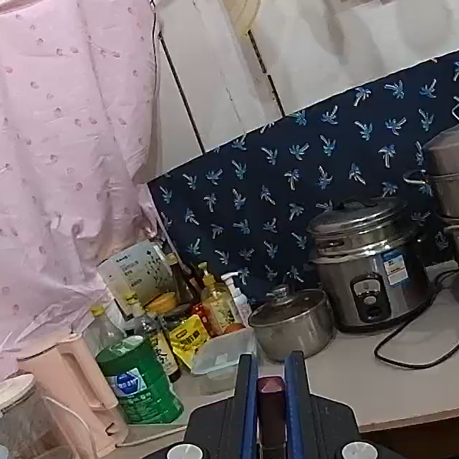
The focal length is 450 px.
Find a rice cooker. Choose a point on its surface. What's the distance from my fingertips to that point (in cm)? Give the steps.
Where the fingertips would meet: at (276, 381), depth ≈ 12.9 cm
Rice cooker: at (371, 273), depth ≈ 91.2 cm
Ahead = object depth - fingertip depth = 91.2 - 12.9 = 78.3 cm
Right of the fingertips ≈ 20.4 cm
Down from the fingertips ≈ -0.6 cm
Total distance = √(ahead² + right² + down²) = √(78.3² + 20.4² + (-0.6)²) = 80.9 cm
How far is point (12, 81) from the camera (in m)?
0.943
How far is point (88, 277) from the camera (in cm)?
112.5
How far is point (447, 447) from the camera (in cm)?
73.4
